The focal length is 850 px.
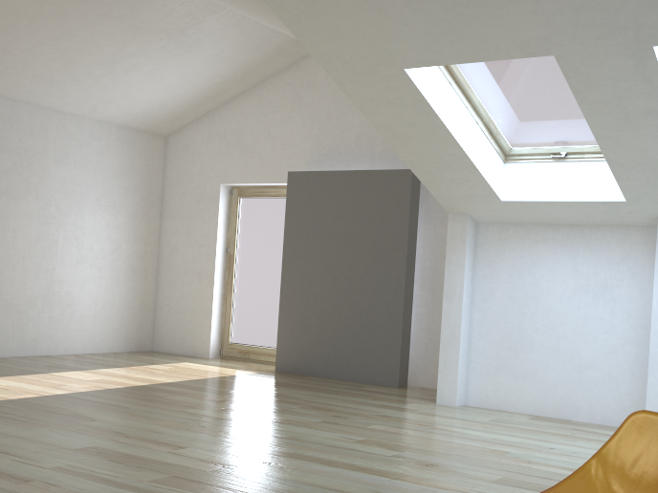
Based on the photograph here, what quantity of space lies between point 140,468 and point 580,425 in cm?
379

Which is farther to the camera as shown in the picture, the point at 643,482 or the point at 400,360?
the point at 400,360

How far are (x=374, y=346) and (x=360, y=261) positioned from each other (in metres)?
0.91

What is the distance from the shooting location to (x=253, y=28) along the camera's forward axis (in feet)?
29.9

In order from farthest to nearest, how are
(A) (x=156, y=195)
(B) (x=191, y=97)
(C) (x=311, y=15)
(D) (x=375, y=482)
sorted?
(A) (x=156, y=195) > (B) (x=191, y=97) > (C) (x=311, y=15) > (D) (x=375, y=482)

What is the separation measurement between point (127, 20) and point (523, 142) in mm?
4083

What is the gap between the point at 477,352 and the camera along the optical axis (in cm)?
752

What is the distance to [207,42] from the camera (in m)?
9.17

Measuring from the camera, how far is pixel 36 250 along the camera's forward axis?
9663mm

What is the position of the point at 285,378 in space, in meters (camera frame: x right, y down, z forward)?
(-0.45, 1.38, 8.82)

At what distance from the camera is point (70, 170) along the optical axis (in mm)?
9999

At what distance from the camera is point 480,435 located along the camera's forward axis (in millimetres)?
6010

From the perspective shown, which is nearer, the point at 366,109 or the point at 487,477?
the point at 487,477

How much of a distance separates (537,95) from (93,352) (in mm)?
6434

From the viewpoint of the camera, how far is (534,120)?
6.53 m

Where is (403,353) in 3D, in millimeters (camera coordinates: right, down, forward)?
(760, 1094, 8632)

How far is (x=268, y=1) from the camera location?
215 inches

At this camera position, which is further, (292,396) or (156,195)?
(156,195)

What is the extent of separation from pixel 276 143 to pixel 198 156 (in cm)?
125

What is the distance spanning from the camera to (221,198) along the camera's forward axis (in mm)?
10613

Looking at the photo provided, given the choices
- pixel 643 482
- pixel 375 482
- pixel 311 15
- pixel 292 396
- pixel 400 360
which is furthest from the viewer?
pixel 400 360

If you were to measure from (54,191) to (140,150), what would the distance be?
1.38 meters

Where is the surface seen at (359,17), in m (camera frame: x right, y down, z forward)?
(0.19, -1.42, 5.33)
